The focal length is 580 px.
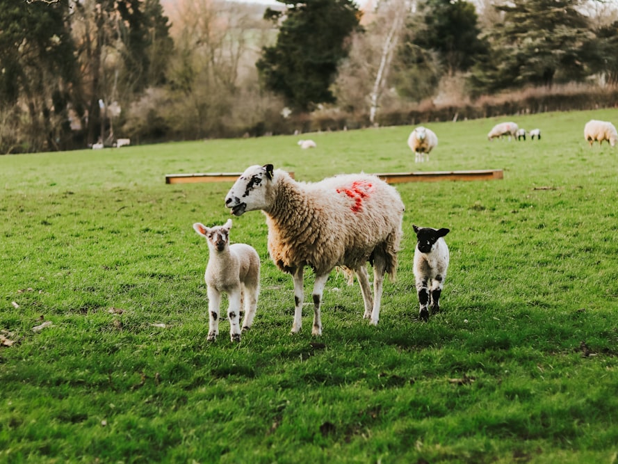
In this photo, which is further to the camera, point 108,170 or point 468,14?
point 468,14

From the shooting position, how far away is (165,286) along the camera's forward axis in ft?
28.2

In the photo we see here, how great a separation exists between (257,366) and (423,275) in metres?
2.50

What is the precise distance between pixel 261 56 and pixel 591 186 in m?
58.1

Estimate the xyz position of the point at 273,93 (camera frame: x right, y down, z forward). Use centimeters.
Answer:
(-381, -1484, 6222)

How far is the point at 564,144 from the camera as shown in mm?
26516

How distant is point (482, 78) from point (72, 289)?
168 ft

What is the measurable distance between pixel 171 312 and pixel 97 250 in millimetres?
3835

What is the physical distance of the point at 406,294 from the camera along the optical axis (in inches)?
327

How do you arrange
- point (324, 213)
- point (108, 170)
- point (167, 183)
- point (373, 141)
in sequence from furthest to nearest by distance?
point (373, 141) > point (108, 170) > point (167, 183) > point (324, 213)

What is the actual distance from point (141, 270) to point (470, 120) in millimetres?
41884

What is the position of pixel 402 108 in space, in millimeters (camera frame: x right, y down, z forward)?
(8760, -11563, 54435)

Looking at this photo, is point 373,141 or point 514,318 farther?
point 373,141

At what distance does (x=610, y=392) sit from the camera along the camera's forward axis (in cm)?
489

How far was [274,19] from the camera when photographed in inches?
2443

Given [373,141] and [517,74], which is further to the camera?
[517,74]

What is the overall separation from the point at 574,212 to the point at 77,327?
9.91m

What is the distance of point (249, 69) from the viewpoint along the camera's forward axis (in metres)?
66.9

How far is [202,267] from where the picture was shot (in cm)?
955

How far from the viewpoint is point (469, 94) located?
54.0 metres

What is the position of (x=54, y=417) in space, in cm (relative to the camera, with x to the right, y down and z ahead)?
(-201, 147, 455)

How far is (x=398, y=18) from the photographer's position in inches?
2288

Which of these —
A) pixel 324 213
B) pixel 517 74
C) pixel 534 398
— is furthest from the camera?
pixel 517 74
